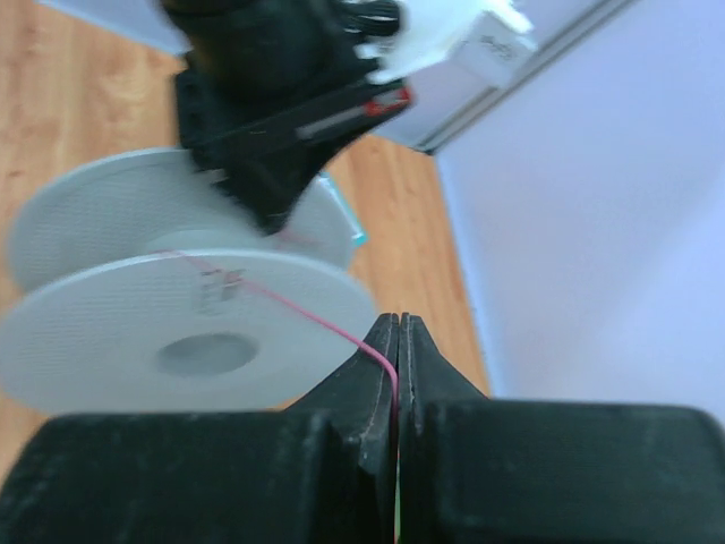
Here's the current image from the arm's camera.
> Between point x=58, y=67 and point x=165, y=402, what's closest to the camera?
Point x=165, y=402
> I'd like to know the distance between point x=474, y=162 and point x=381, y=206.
0.229 m
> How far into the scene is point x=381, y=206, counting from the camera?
0.766 m
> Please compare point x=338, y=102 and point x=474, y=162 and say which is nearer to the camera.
Point x=338, y=102
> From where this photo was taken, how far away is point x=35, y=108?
0.495 m
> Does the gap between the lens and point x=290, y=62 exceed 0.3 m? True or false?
False
